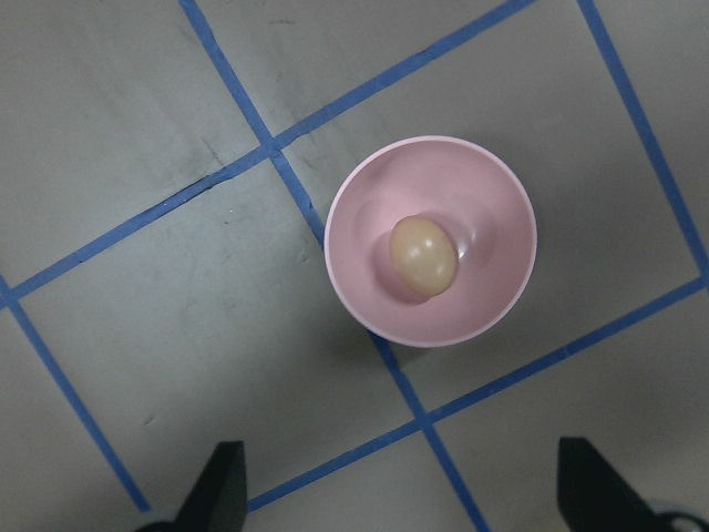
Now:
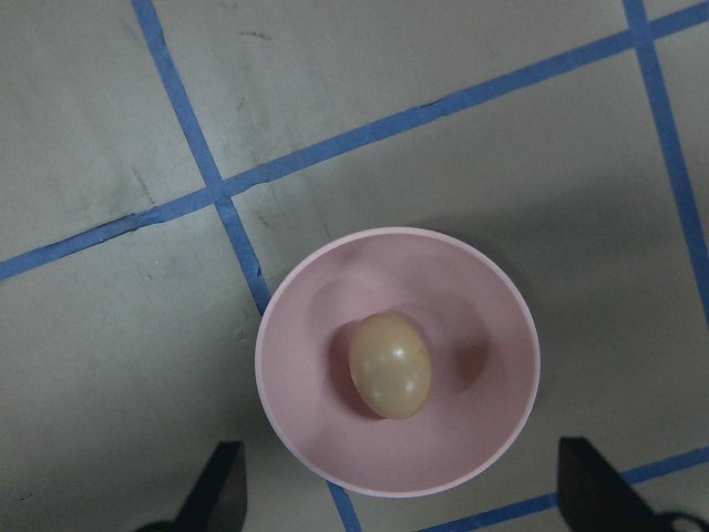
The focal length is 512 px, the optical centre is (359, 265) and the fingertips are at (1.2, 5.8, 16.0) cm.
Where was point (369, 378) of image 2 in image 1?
[409, 267]
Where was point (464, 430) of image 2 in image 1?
[486, 293]
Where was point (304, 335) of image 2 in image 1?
[354, 245]
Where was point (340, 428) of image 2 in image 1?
[392, 309]
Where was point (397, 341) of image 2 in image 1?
[426, 235]
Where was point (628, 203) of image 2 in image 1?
[585, 102]
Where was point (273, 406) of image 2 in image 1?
[344, 295]
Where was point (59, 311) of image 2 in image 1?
[158, 263]
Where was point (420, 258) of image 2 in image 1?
[434, 169]
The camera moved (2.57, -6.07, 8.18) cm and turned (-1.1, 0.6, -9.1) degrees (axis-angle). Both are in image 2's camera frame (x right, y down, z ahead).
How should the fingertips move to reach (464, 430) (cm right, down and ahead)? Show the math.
Same point in image 1: (486, 293)
Lens distortion: small
Corrected for the turn = (486, 293) rotated by (1.1, -0.6, 9.1) degrees = (475, 302)
Shift in y = 302 - 430 = -128 px
Pixels from centre = 302 - 265 = 37 px
Depth = (focal length * move down - pixels from centre * move ahead) / shift = (512 * (-6.07) - 37 * 8.18) / (-128) = (-3107.84 - 302.66) / (-128) = -3410.5 / (-128) = 26.6 cm
Right of the camera = (x - centre x) * depth / focal length = (464 - 359) * 26.6 / 512 = 5.5 cm
Down from the camera = (y - centre y) * depth / focal length = (430 - 265) * 26.6 / 512 = 8.6 cm
From the fingertips = (right, down, depth) - fingertips = (5.5, 8.6, 26.6) - (1.2, 5.8, 16.0) = (4.3, 2.8, 10.6) cm
Between the fingers? no
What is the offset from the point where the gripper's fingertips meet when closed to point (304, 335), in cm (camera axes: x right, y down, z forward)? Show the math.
Same point in image 1: (354, 245)
Lens distortion: small
Corrected for the turn = (354, 245) rotated by (1.1, -0.6, 9.1) degrees = (353, 234)
Shift in y = 234 - 335 = -101 px
Pixels from centre = 234 - 265 = -31 px
Depth = (focal length * move down - pixels from centre * move ahead) / shift = (512 * (-6.07) - (-31) * 8.18) / (-101) = (-3107.84 - (-253.58)) / (-101) = -2854.26 / (-101) = 28.3 cm
Right of the camera = (x - centre x) * depth / focal length = (304 - 359) * 28.3 / 512 = -3.0 cm
Down from the camera = (y - centre y) * depth / focal length = (335 - 265) * 28.3 / 512 = 3.9 cm
From the fingertips = (right, down, depth) - fingertips = (-3.0, 3.9, 28.3) - (1.2, 5.8, 16.0) = (-4.2, -1.9, 12.3) cm
Between the fingers? no
